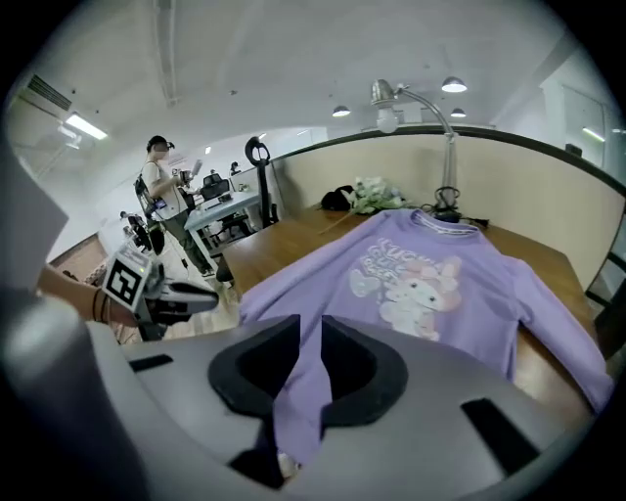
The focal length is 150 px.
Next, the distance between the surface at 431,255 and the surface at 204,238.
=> 2.663 meters
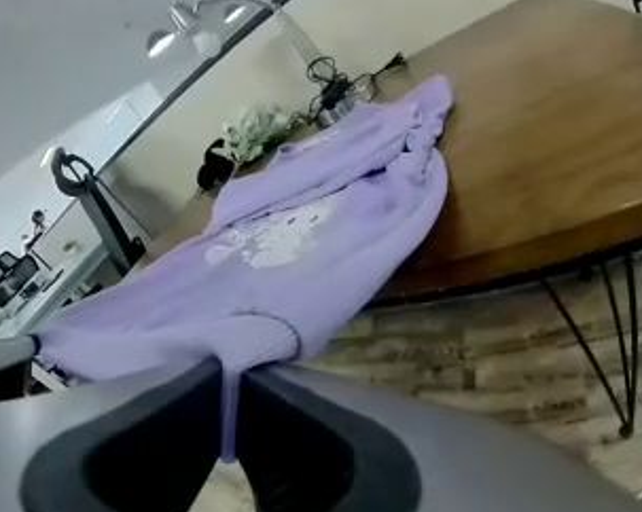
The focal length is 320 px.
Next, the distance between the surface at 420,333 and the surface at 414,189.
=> 0.886 meters
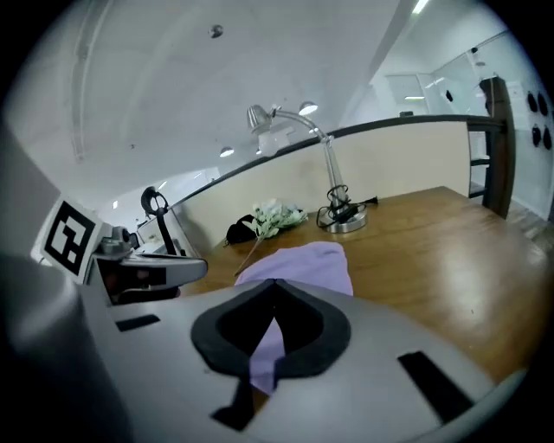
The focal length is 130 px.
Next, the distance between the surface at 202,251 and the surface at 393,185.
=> 1.248 meters
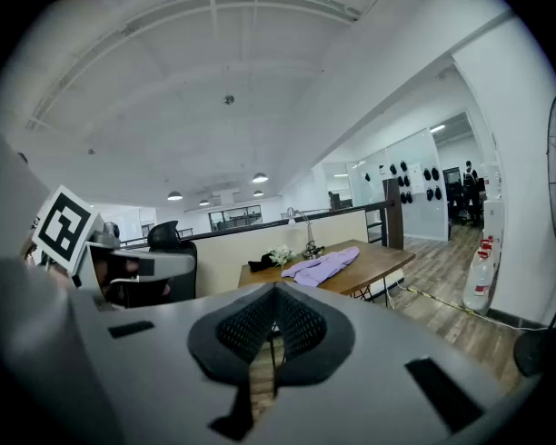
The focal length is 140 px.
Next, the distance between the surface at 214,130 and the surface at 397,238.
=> 4.308 meters
